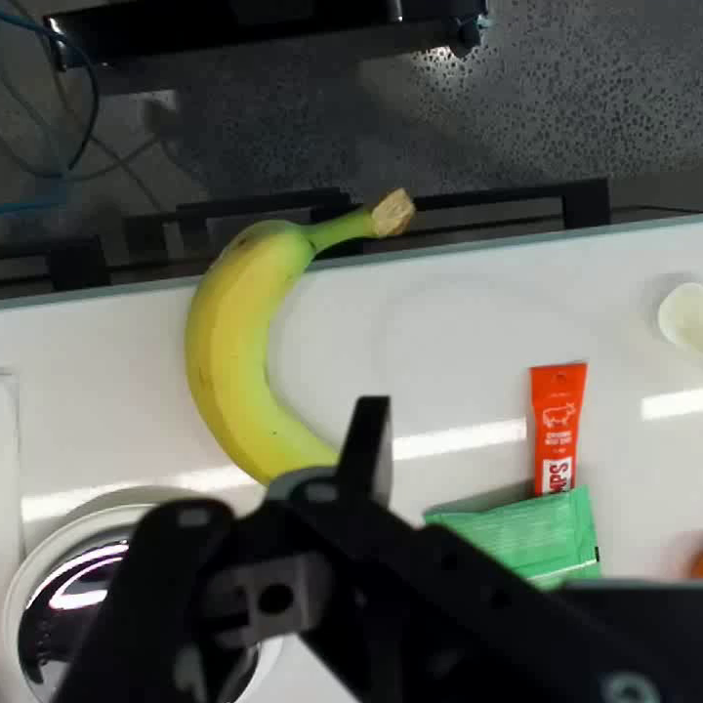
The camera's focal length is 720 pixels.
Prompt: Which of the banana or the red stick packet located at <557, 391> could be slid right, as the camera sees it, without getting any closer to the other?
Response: the red stick packet

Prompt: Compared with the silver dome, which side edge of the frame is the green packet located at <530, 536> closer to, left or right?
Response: right

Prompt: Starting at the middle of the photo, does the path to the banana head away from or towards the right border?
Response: away from

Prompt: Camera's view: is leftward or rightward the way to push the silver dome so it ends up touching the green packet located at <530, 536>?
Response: rightward

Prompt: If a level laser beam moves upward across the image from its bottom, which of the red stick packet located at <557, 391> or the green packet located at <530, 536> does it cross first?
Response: the green packet

